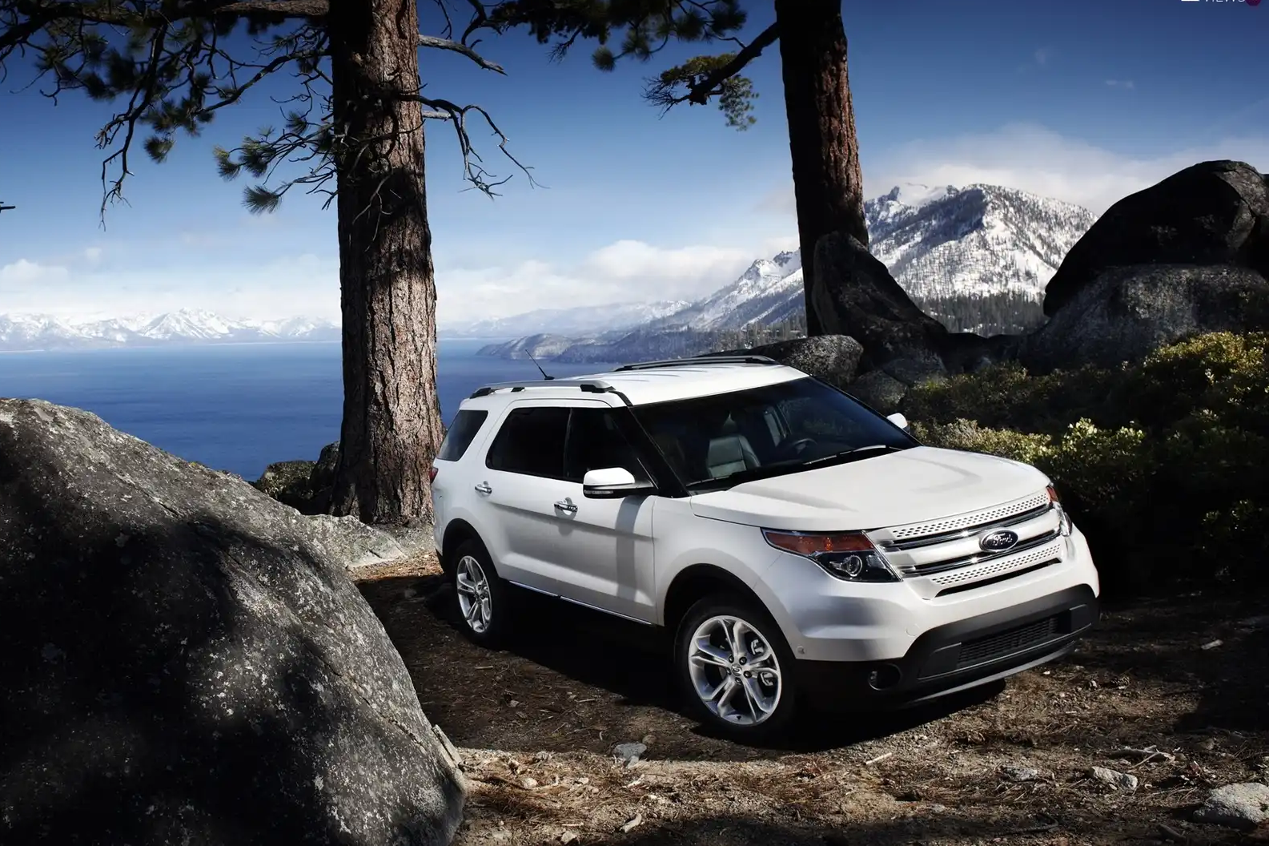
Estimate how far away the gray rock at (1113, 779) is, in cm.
431.2
